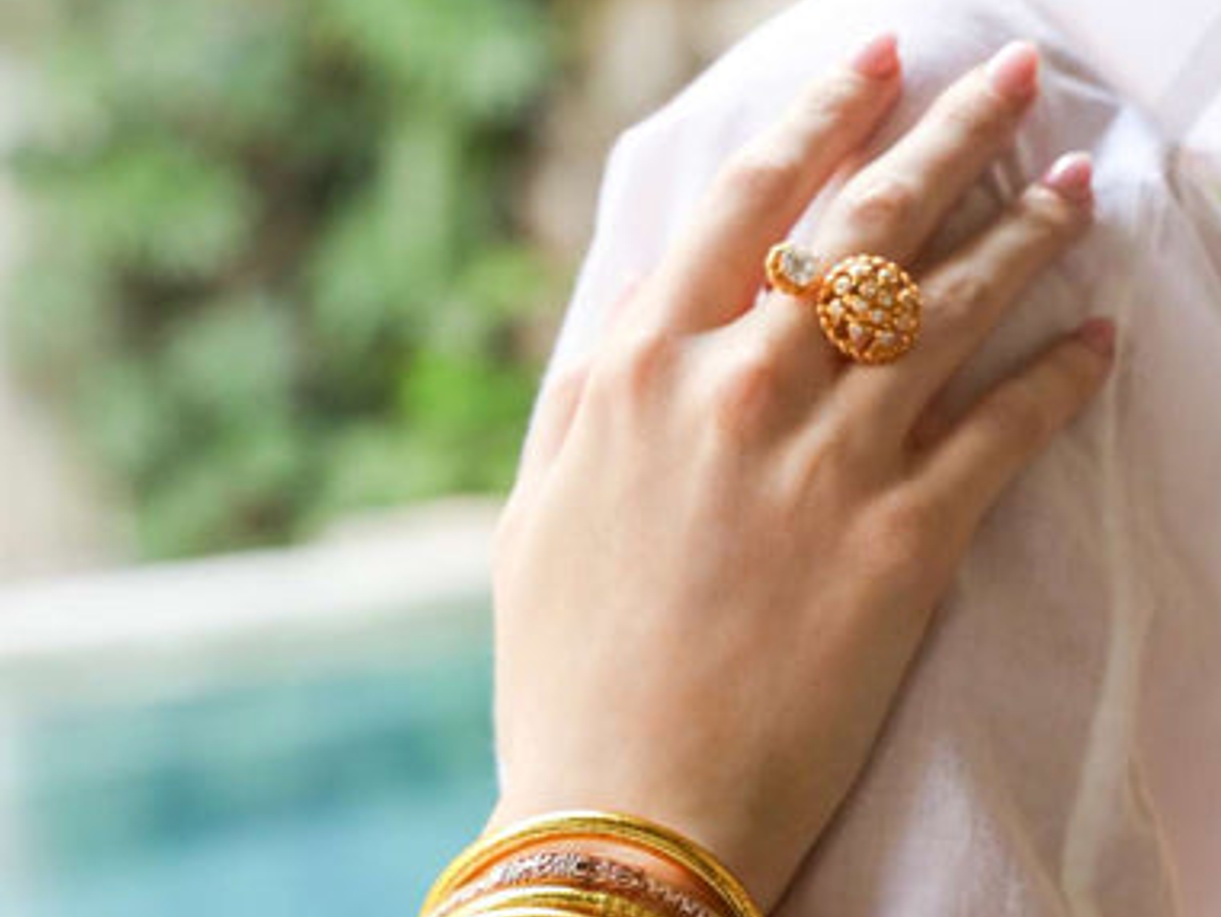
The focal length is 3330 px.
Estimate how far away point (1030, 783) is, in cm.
61.3
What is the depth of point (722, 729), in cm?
60.3
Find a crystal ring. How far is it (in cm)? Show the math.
Pixel: (854, 299)
Endpoints: (767, 254), (918, 335)
Span in pixels = √((918 − 767)² + (335 − 254)²) = 171 px
True span ≈ 3.3 cm
Distance from the camera = focal length × true span ÷ span in pixels = 3330 × 3.3 ÷ 171 = 64.3 cm
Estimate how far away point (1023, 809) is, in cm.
61.0
